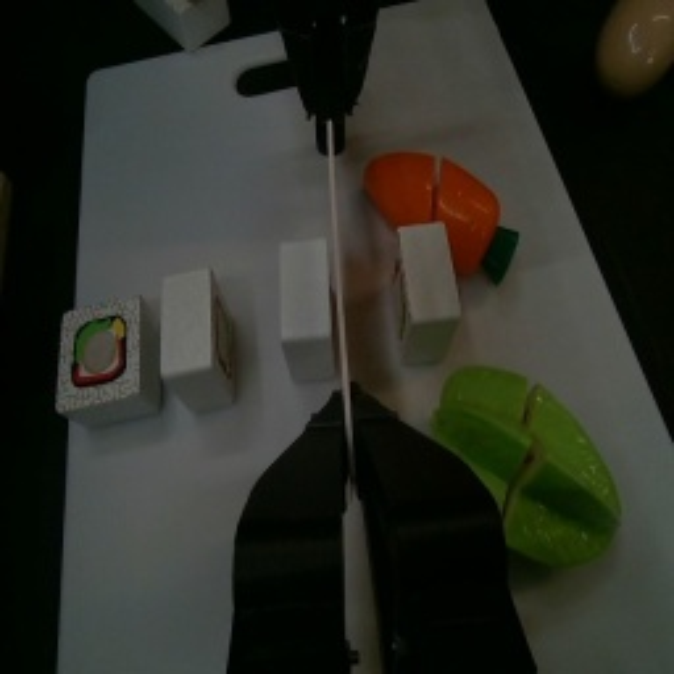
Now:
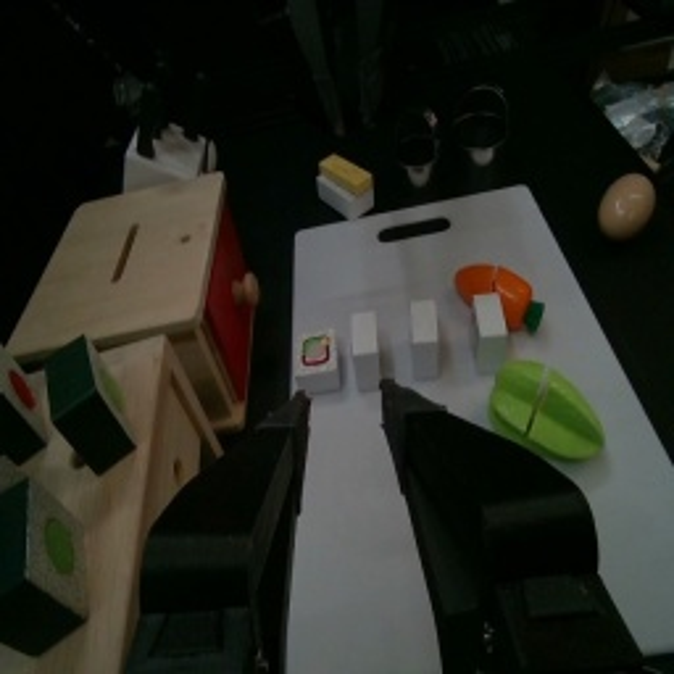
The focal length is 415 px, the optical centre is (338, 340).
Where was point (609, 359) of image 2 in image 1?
[611, 324]
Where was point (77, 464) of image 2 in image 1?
out of view
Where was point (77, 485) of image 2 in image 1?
out of view
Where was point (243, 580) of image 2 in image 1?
on the gripper
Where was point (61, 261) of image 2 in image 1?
out of view
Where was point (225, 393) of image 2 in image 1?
out of view
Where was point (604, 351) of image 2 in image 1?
[603, 308]
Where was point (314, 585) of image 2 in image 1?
out of view
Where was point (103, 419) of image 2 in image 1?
out of view
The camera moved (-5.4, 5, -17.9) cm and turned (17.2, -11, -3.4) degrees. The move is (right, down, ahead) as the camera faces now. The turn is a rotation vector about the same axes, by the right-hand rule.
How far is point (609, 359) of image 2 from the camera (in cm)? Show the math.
Match in image 1: (611, 324)
Lens distortion: small
With the camera's turn undone = (611, 324) rotated by (-17.2, 11, 3.4) degrees = (757, 483)
Parallax in x = 757 - 609 = 148 px
Pixels from centre = 757 - 338 = 419 px
Depth = (focal length · move right - pixels from centre · move ahead) / parallax = (415 · (-5.4) - 419 · (-17.9)) / 148 = (-2241 - (-7500.1)) / 148 = 5259.1 / 148 = 35.5 cm
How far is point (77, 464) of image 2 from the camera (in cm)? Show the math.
Match in image 1: out of view, so can't triangulate
Depth by eye ≈ 20.9 cm
